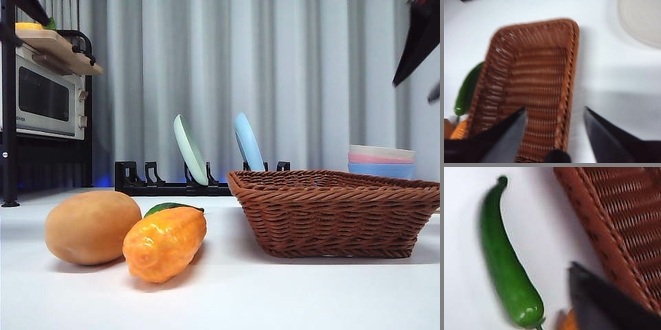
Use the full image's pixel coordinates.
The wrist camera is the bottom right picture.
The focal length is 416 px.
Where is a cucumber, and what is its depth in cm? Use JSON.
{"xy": [505, 260], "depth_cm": 37.0}
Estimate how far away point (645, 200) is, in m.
0.490
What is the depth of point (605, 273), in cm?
42.6
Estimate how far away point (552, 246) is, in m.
0.434
